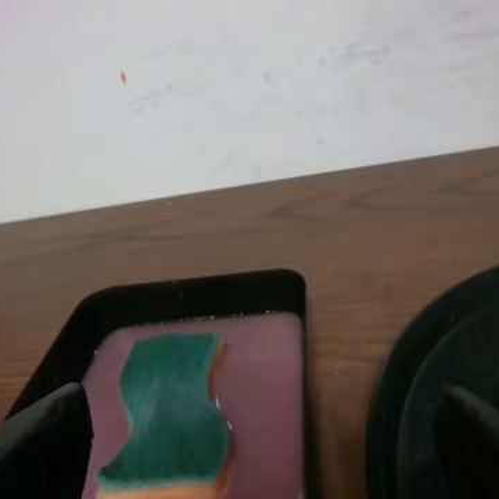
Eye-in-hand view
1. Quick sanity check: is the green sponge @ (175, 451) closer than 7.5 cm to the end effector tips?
No.
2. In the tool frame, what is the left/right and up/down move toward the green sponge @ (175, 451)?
Left by 4.8 cm, down by 13.5 cm.
